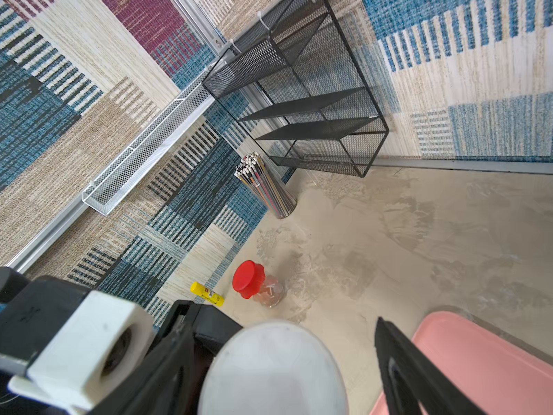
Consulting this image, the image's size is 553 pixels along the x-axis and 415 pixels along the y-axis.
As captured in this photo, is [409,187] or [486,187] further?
[409,187]

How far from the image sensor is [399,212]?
1.541ft

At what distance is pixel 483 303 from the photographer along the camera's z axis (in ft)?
1.011

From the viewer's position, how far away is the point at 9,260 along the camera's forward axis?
52.7 centimetres

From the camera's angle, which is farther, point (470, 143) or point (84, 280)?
point (84, 280)

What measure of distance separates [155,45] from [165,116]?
0.547ft

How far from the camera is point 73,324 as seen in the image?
92 millimetres

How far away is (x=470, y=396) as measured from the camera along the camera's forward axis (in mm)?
266

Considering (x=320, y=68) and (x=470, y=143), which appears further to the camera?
(x=320, y=68)

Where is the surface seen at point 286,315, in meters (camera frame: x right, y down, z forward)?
(0.022, 0.214, 0.497)

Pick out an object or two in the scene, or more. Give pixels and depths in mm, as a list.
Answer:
- translucent white lid [273, 370]: 86 mm
- yellow glue stick [207, 293]: 626 mm
- red-lidded jar [248, 280]: 476 mm

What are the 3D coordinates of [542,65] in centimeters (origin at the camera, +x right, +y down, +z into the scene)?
(35.6, -17.6, 29.5)

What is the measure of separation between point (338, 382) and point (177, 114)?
0.638m

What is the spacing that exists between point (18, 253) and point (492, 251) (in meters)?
0.902

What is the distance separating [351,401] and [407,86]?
50.9 cm

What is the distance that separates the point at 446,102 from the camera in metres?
0.408

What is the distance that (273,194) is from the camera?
0.655 meters

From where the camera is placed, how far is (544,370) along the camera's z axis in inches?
9.50
